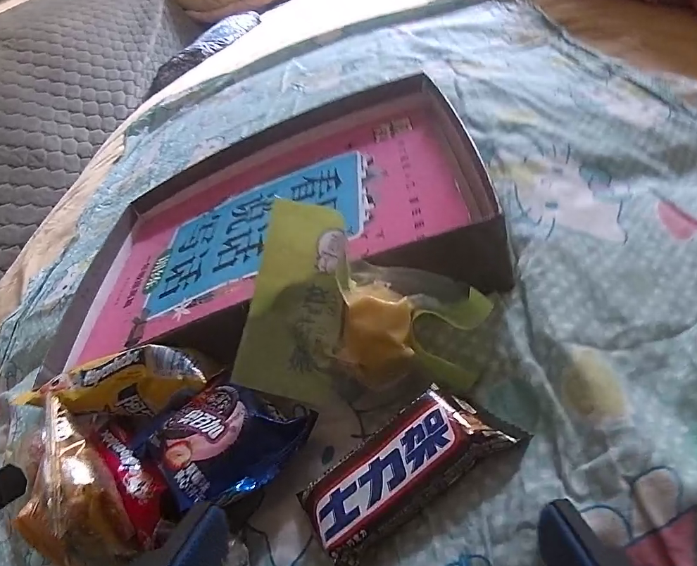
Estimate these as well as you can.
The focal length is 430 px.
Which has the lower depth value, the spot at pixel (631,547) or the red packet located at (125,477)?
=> The spot at pixel (631,547), I think.
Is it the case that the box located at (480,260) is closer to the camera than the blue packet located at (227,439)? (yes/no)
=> no
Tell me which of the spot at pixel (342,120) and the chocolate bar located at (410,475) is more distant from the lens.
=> I'd go with the spot at pixel (342,120).
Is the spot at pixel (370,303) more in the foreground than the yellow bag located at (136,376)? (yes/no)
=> yes
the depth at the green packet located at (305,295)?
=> The green packet located at (305,295) sits about 17.2 centimeters away.
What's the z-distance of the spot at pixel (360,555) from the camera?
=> Approximately 11.3 centimeters.
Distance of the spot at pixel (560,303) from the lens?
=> About 14.9 centimeters.
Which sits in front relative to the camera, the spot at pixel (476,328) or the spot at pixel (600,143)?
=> The spot at pixel (476,328) is closer to the camera.
